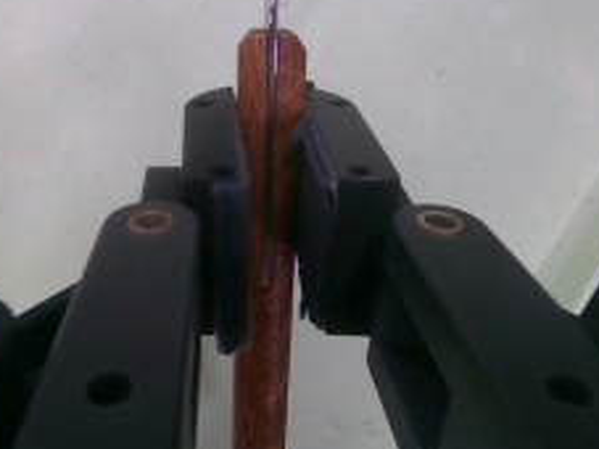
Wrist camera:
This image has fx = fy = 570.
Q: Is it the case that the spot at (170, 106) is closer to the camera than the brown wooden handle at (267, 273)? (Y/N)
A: N
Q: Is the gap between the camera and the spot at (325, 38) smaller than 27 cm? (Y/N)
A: Y
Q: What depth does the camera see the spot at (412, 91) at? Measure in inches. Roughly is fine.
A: 7 in
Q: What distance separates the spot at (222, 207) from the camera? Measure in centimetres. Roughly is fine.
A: 8 cm
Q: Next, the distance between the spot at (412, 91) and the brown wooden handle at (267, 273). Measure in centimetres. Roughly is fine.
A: 9 cm
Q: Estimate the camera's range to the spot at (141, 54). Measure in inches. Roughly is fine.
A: 6 in
